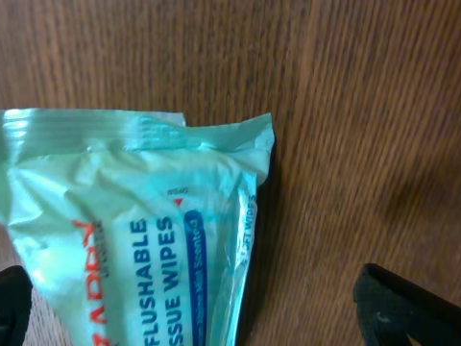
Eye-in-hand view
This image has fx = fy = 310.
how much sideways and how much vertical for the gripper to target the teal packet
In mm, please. left: 19 mm, up: 38 mm
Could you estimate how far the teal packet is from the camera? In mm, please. about 71 mm
